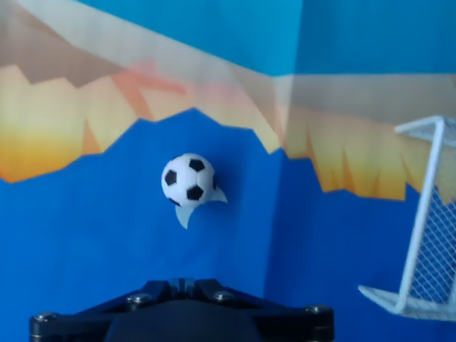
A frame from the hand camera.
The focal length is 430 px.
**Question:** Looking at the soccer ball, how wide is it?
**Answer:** Around 0.033 metres.

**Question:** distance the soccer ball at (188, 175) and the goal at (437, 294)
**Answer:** Around 0.187 metres.

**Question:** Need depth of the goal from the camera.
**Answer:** Around 0.288 metres.

